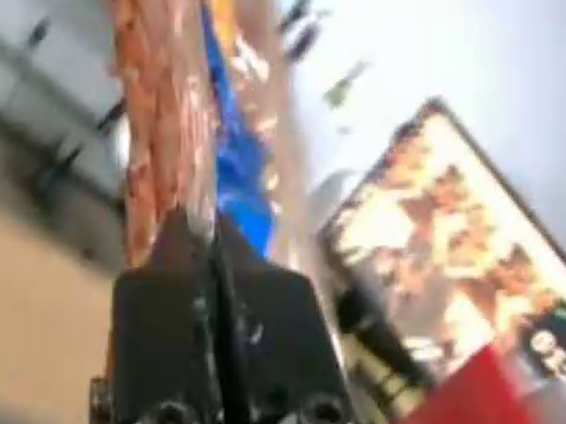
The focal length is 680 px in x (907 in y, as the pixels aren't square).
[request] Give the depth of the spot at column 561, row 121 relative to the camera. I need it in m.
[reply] Approx. 4.413 meters
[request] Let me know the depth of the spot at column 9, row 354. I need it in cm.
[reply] Approx. 41.6 centimeters
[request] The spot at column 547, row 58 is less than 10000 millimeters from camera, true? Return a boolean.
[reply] True
